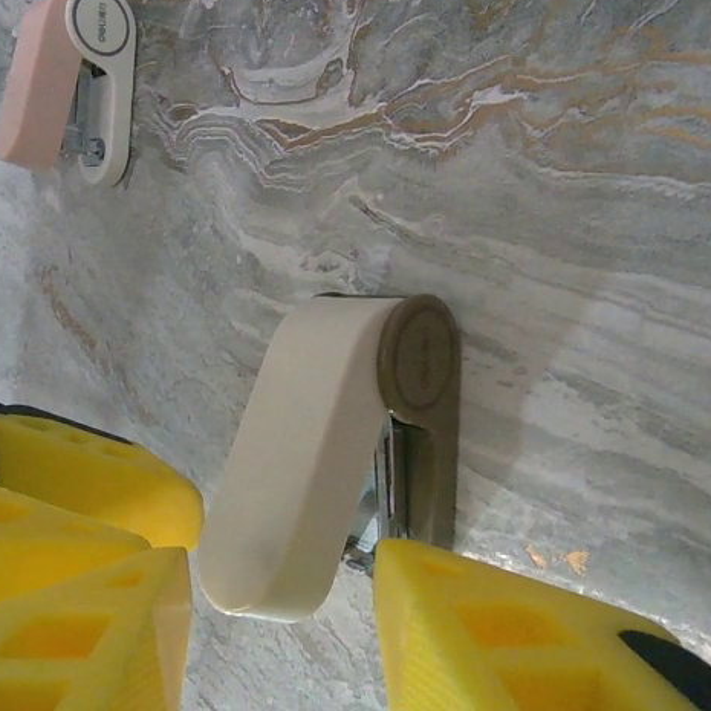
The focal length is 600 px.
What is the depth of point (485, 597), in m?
0.07
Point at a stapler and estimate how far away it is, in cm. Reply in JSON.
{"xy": [71, 75], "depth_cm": 20.2}
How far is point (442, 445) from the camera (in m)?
0.13
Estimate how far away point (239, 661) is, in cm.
18.9
